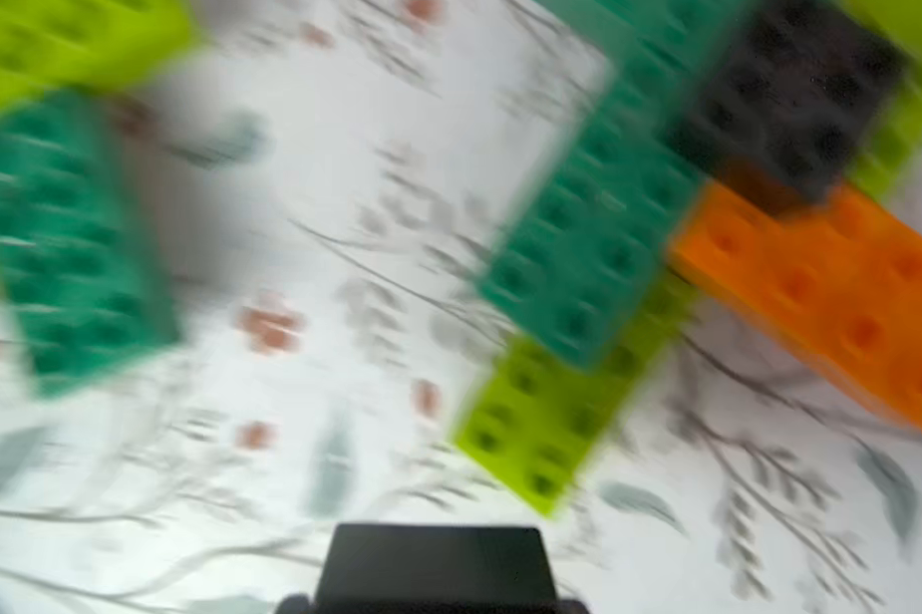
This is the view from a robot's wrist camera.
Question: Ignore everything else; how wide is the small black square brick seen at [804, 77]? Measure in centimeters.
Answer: roughly 2.9 centimeters

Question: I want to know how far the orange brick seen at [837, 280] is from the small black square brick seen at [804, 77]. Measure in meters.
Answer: roughly 0.041 meters

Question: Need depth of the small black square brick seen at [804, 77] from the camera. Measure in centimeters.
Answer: roughly 12.5 centimeters

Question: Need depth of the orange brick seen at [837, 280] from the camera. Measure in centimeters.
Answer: roughly 14.0 centimeters

